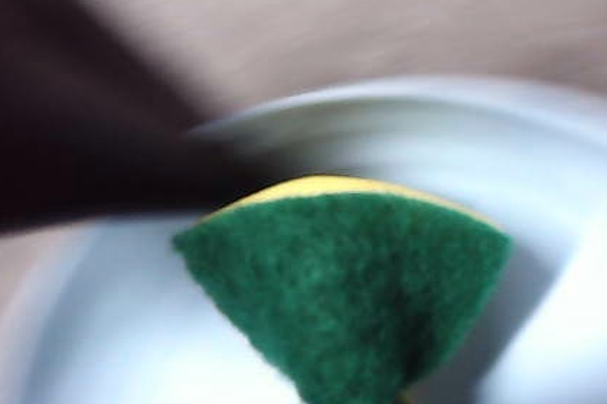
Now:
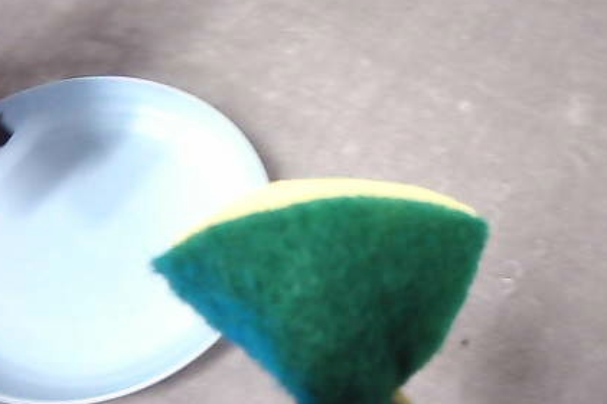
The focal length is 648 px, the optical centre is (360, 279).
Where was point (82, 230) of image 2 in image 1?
hidden
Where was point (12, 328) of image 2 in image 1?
hidden
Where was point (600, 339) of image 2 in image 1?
out of view
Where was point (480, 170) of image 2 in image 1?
out of view
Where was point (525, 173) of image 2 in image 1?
out of view
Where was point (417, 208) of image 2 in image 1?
moved
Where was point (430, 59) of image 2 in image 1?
out of view
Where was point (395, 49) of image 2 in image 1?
out of view
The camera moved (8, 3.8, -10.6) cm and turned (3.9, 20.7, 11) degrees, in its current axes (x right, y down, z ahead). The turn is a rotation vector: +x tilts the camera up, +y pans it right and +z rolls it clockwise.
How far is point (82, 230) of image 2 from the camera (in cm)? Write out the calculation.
Match in image 1: hidden, so can't triangulate
Depth by eye ≈ 37.5 cm
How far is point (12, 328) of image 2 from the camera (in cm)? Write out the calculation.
Match in image 1: hidden, so can't triangulate
Depth by eye ≈ 34.8 cm
